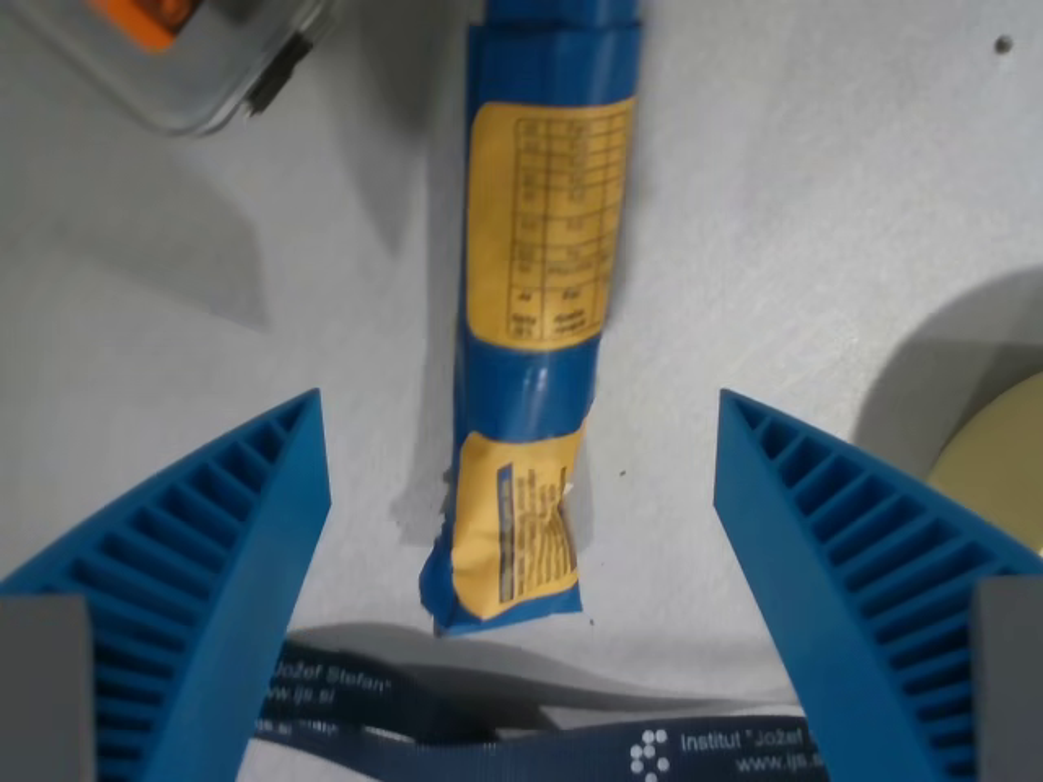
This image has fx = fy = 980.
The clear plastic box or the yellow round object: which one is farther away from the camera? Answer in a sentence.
That would be the yellow round object.

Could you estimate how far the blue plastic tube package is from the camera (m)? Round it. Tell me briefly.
0.18 m or so.

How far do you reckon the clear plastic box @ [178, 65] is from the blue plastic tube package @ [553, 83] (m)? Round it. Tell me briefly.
Best guess: 0.07 m.

